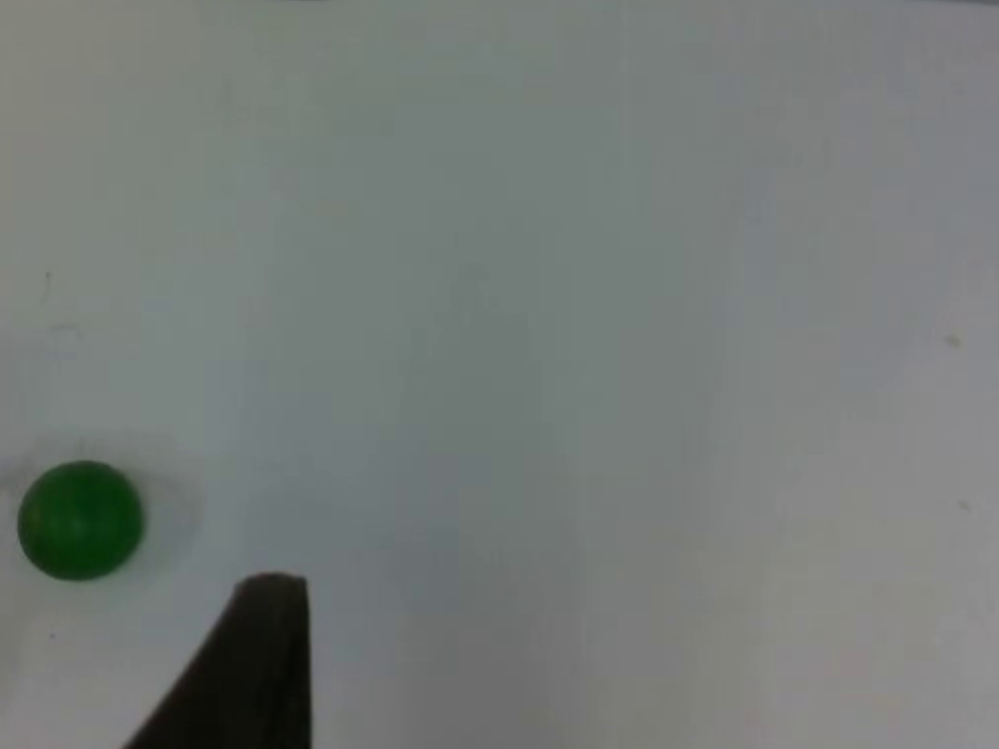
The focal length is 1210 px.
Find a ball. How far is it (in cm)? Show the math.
Location: (80, 519)
Edge pixels: (16, 520), (145, 520)
Apparent span = 145 - 16 = 129 px
True span: about 4.6 cm
Distance from the camera = focal length * true span / apparent span = 1210 * 4.6 / 129 = 43.1 cm
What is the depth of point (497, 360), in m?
0.511
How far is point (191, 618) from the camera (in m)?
0.451
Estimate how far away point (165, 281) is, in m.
0.528
